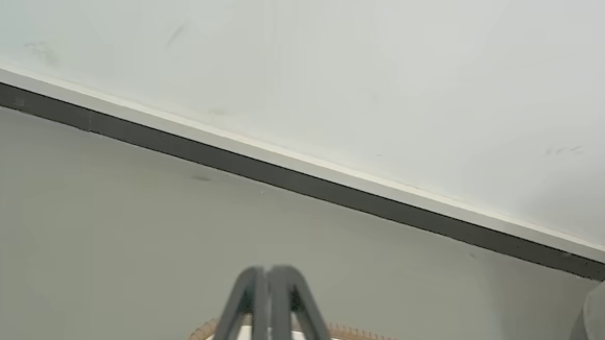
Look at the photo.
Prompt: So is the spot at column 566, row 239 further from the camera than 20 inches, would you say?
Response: yes

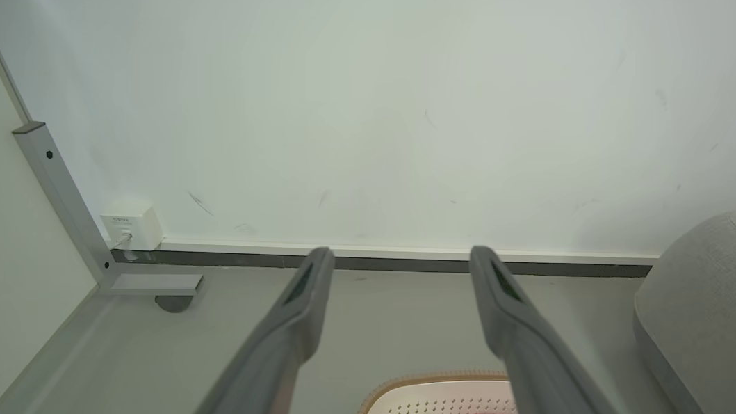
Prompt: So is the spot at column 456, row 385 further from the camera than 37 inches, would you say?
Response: no

